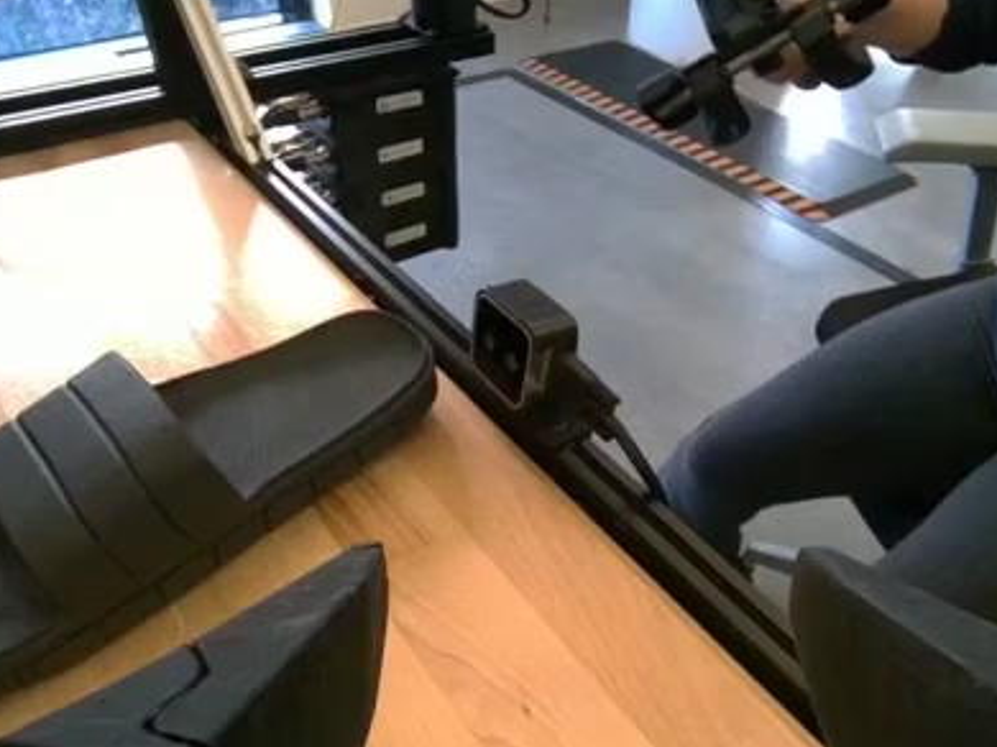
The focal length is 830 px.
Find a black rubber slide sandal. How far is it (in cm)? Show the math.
Location: (136, 479)
Endpoints: (62, 387), (198, 579)
Size in the image = sqrt((198 - 62)^2 + (579 - 387)^2) = 235 px
Real size: about 8.9 cm
Depth = focal length * real size / size in the image = 830 * 8.9 / 235 = 31.4 cm
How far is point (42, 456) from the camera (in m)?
0.296
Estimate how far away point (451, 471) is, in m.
0.375
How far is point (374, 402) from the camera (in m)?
0.365
